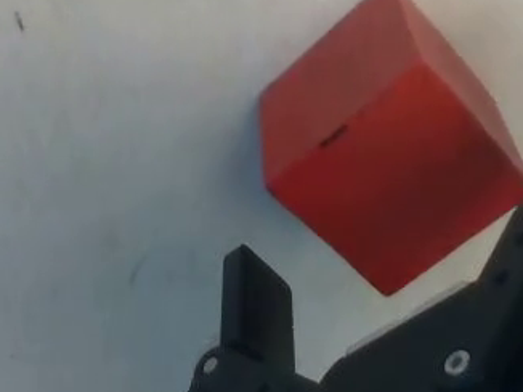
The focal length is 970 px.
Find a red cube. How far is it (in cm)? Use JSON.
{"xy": [393, 135], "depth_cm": 22.9}
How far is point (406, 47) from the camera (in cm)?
22.5
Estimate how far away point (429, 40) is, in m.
0.241
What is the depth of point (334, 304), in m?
0.325
